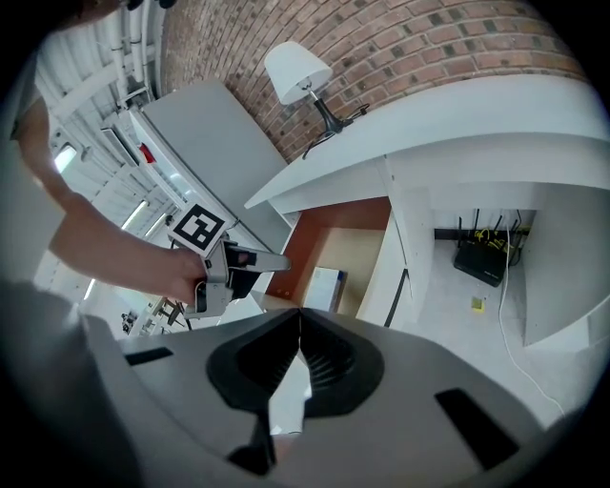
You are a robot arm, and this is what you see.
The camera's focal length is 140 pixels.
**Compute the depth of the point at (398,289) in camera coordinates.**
Roughly 10.9 inches from the viewpoint.

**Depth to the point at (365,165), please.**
I'd estimate 6.6 inches.

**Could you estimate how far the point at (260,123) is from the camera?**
Somewhere near 31.4 inches.

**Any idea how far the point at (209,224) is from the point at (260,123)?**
Roughly 39.5 inches.

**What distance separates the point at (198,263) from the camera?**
Around 6.5 inches.

